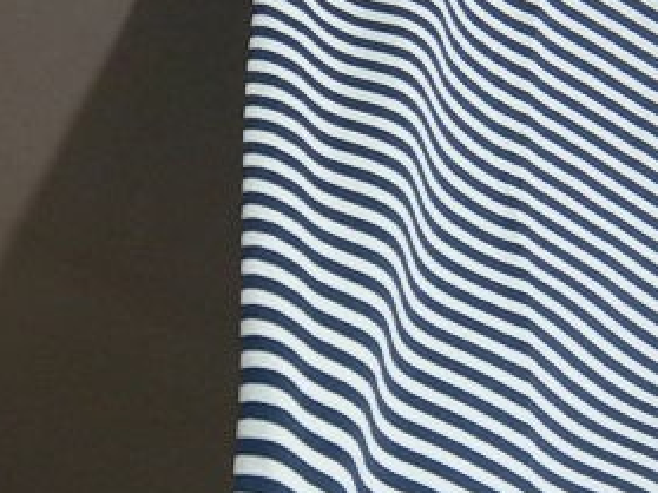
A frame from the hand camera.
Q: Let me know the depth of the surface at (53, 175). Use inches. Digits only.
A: 10.8
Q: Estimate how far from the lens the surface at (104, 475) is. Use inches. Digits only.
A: 10.9
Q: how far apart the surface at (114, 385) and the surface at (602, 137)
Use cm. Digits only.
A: 14.6
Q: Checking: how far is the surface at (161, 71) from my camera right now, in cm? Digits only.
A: 27.9
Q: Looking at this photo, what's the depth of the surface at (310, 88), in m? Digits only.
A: 0.246
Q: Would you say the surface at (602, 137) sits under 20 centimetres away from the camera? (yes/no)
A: No.
